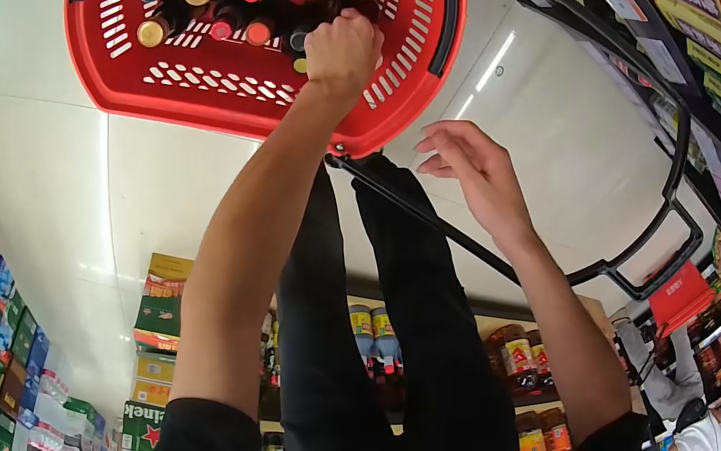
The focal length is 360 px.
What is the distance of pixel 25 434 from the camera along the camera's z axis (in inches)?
35.30

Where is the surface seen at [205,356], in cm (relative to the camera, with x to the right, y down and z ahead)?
(-10.6, 9.0, 22.0)

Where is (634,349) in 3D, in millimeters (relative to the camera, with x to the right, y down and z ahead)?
(1662, 692, 1597)

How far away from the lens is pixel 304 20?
0.453 m

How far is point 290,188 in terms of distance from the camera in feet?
0.986

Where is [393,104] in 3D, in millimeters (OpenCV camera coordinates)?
(47, -166, 477)

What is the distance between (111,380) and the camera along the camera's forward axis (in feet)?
5.212

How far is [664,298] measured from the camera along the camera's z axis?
138.3cm

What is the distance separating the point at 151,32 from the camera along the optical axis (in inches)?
14.64

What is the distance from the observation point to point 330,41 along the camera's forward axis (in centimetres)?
36.0

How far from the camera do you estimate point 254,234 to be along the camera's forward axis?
267mm

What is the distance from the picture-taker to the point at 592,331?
0.284 meters

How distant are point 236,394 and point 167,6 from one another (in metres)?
0.529
